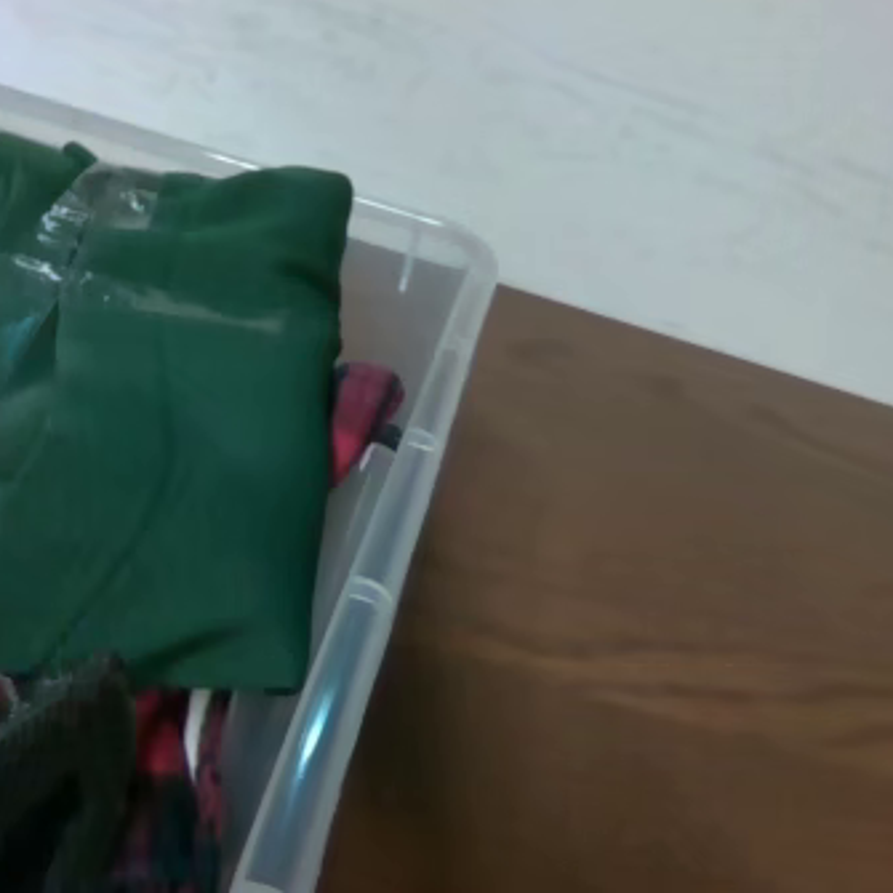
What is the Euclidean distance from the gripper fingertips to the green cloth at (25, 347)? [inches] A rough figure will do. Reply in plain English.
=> Distance from the fingertips to the green cloth at (25, 347): 5 inches.
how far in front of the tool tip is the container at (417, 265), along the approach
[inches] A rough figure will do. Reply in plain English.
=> The forward offset of the container at (417, 265) from the gripper's fingertips along the tool axis is 9 inches.
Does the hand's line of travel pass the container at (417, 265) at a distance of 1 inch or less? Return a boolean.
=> False
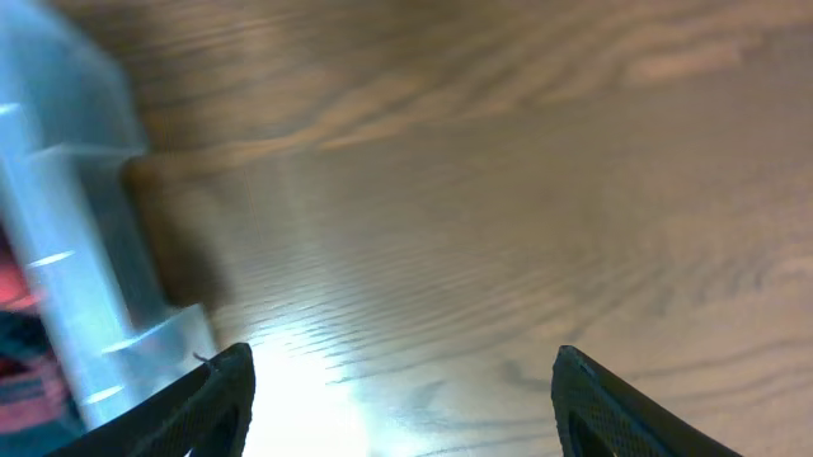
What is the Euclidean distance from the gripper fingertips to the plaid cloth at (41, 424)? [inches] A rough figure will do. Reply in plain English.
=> Distance from the fingertips to the plaid cloth: 7 inches.
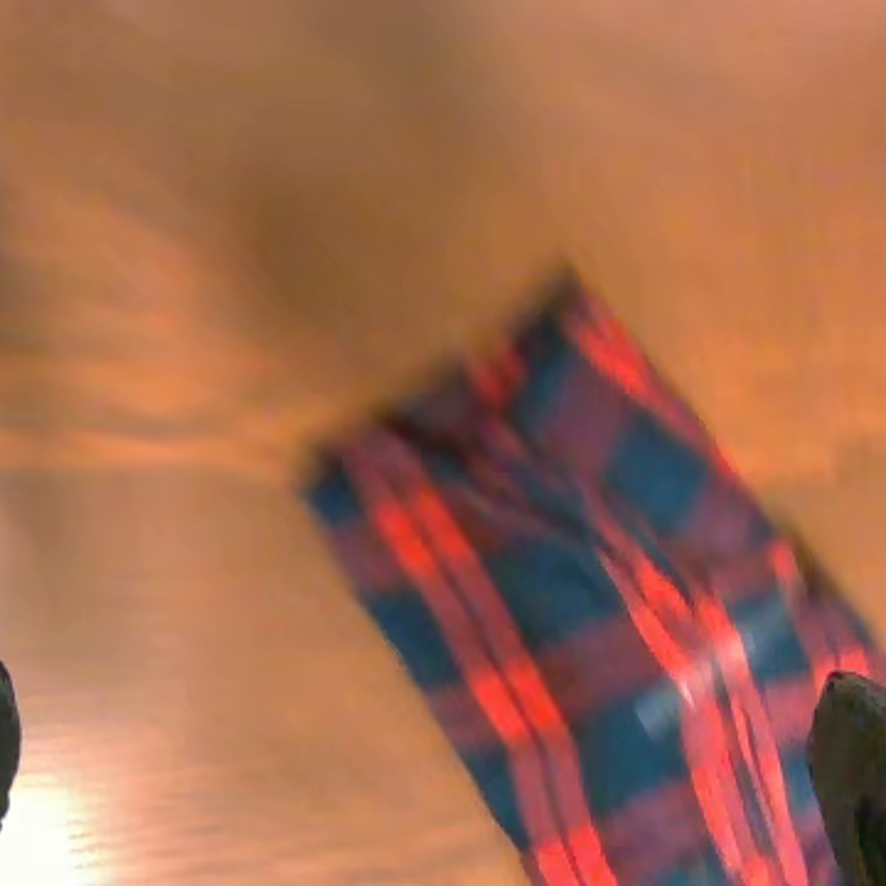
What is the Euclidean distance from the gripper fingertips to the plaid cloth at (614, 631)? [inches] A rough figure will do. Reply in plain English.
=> Distance from the fingertips to the plaid cloth: 12 inches.
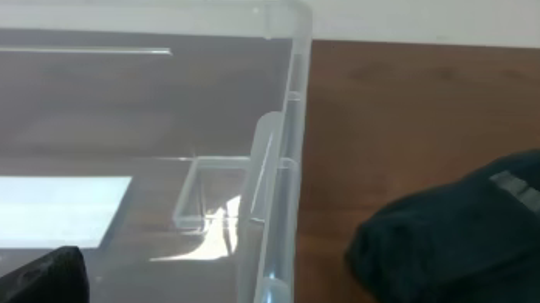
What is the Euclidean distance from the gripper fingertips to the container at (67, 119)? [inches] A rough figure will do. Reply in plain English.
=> Distance from the fingertips to the container: 14 inches.
